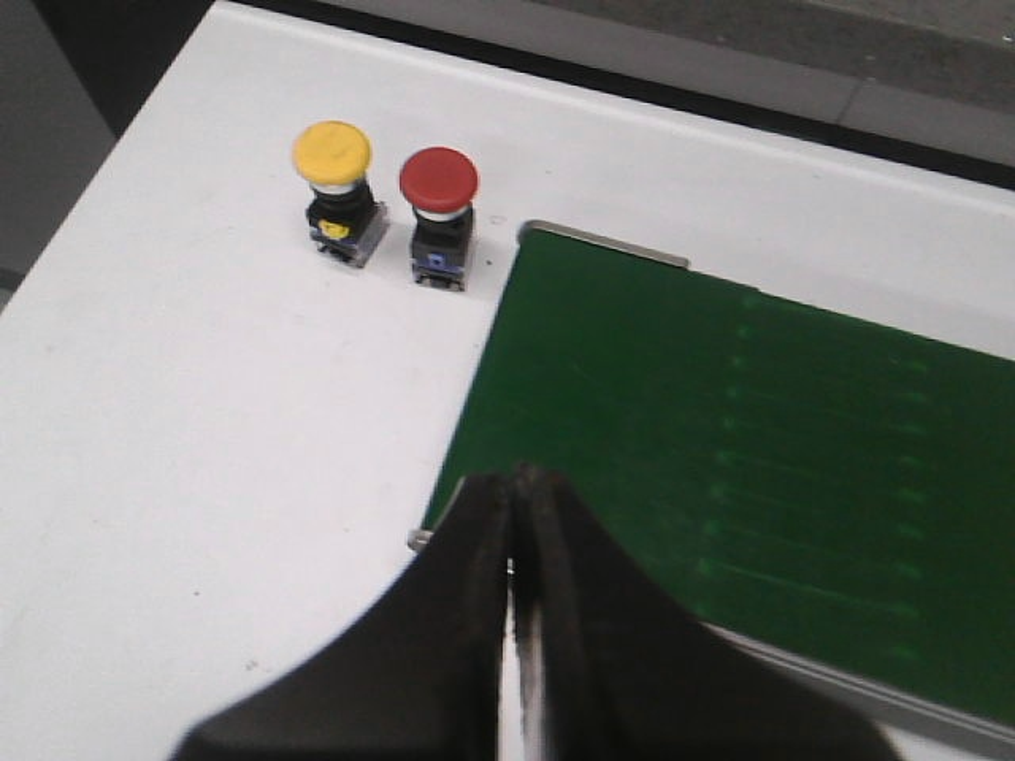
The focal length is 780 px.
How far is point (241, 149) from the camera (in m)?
0.474
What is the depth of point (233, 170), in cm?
46.6
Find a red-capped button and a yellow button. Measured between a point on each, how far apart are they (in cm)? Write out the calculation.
Red-capped button: pixel (438, 178), depth ≈ 37.5 cm
Yellow button: pixel (333, 149), depth ≈ 38.0 cm
Offset in the image plane ≈ 5.3 cm
Depth offset = 38.0 - 37.5 = 0.5 cm
Distance = √(offset in the image plane² + depth offset²) = √(5.3² + 0.5²) = 5.3 cm
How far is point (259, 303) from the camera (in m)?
0.426
